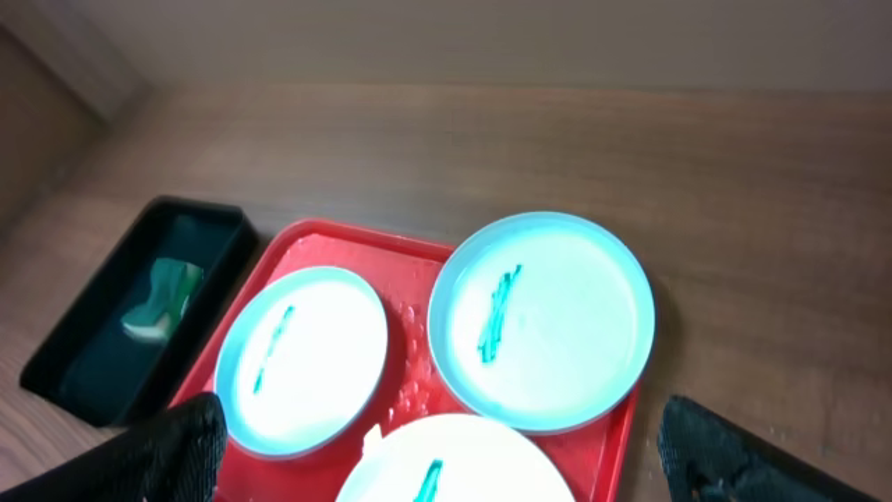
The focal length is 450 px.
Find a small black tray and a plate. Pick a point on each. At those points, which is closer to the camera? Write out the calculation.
Small black tray: at (106, 375), depth ≈ 50.8 cm
Plate: at (540, 313), depth ≈ 39.1 cm
Compare the depths: 39.1 < 50.8
Closer to the camera: plate
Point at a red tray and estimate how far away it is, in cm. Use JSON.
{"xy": [397, 262], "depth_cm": 47.7}
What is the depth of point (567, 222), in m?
0.399
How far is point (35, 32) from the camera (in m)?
0.743
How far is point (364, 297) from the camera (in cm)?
45.7
